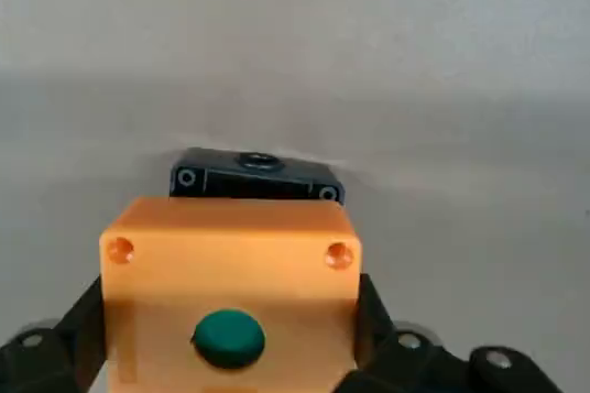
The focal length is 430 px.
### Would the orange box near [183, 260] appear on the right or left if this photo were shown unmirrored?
left

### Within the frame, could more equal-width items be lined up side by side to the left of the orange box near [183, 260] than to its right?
no

